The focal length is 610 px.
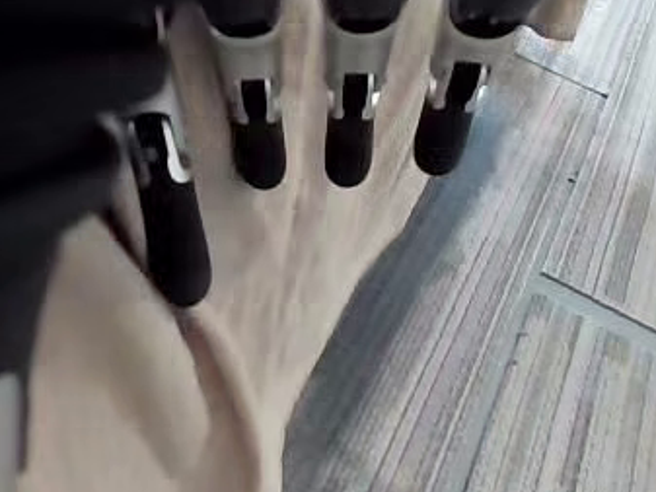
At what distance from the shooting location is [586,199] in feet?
2.993

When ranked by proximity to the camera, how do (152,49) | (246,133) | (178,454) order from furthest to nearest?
(178,454)
(246,133)
(152,49)

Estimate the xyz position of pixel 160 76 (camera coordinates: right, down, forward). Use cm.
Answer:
(-1.9, -1.9, 7.2)

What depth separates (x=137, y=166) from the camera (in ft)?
0.448

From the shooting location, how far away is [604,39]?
1287 mm

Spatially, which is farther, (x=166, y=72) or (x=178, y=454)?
(x=178, y=454)

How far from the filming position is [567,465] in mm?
605

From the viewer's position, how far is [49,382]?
0.517 feet

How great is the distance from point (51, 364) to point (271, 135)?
81 millimetres

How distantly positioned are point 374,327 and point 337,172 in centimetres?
52.2

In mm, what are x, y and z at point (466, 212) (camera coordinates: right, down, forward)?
(190, -43, 840)

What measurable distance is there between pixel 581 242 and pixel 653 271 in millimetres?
107

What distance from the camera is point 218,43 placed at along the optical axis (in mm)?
136

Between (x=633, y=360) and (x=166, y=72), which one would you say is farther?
(x=633, y=360)

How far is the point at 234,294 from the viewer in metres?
0.240

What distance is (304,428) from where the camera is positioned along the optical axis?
0.569m

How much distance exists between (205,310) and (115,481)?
66 mm

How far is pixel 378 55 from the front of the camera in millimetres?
134

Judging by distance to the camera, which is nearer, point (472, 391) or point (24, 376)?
point (24, 376)

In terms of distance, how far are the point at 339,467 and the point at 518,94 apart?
0.774 m

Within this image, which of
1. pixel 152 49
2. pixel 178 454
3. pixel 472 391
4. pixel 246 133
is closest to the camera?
pixel 152 49

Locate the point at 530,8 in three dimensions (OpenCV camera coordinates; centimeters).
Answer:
(3.0, -3.5, 9.4)

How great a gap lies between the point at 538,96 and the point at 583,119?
8.6 centimetres
